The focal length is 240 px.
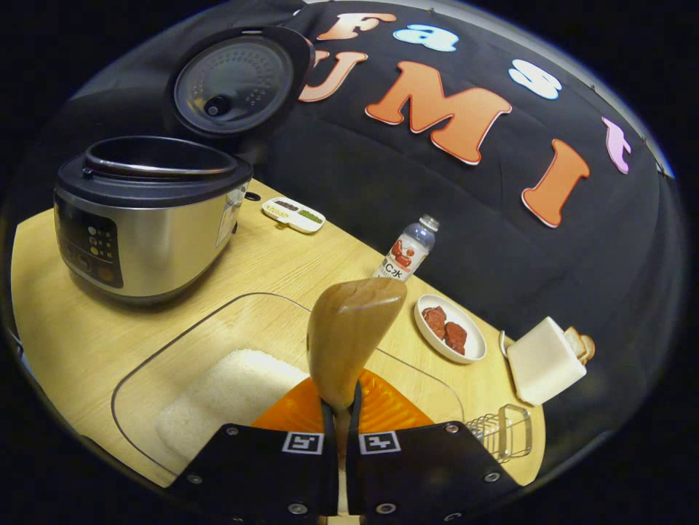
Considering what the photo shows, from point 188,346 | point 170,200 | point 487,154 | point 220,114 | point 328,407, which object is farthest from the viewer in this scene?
point 487,154

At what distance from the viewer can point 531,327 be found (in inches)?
23.68

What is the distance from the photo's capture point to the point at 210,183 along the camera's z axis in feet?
0.55

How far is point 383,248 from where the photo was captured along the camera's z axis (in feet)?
2.35

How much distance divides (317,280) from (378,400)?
0.33 metres

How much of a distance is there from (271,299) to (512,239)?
2.134 ft

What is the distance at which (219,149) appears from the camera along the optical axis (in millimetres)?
265

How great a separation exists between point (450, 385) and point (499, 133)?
2.306 ft

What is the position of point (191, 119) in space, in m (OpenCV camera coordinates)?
(-0.227, -0.241, 0.221)

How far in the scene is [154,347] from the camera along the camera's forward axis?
0.15m

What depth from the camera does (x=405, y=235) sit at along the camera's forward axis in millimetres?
406

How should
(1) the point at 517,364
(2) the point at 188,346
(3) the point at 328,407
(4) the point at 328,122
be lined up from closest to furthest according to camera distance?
(3) the point at 328,407
(2) the point at 188,346
(1) the point at 517,364
(4) the point at 328,122

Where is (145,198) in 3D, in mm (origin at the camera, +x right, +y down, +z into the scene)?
(-138, -51, 109)

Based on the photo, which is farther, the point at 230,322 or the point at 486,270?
the point at 486,270

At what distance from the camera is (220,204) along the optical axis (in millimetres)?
195

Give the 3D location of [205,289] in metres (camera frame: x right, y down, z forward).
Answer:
(-0.189, 0.039, 0.264)

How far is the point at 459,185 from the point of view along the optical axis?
567mm

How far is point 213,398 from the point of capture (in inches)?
5.09

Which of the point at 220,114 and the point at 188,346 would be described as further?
the point at 220,114

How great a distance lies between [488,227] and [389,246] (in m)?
0.31

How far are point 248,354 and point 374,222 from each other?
1.929 feet

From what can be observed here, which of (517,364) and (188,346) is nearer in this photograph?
(188,346)
